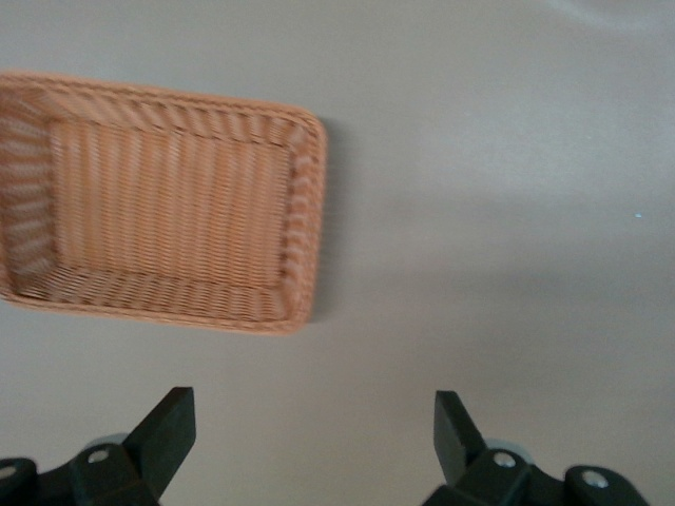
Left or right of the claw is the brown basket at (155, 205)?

left

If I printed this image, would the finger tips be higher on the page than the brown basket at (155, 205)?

no

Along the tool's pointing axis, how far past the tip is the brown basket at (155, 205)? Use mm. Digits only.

323

